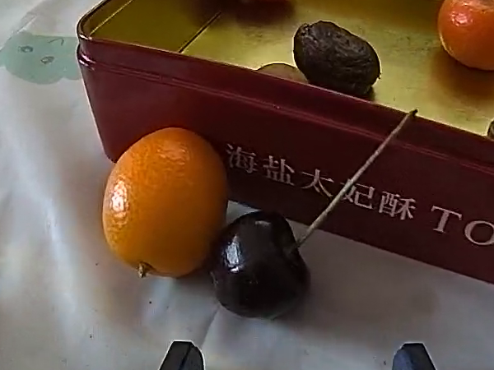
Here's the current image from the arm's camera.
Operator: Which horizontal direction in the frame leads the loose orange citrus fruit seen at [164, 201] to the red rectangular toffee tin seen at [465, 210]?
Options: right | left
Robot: right
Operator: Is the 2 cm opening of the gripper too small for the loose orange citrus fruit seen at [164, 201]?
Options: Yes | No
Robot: Yes
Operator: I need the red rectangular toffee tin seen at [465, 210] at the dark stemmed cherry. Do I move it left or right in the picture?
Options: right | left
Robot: left
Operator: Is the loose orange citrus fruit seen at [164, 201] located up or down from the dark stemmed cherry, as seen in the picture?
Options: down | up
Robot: up
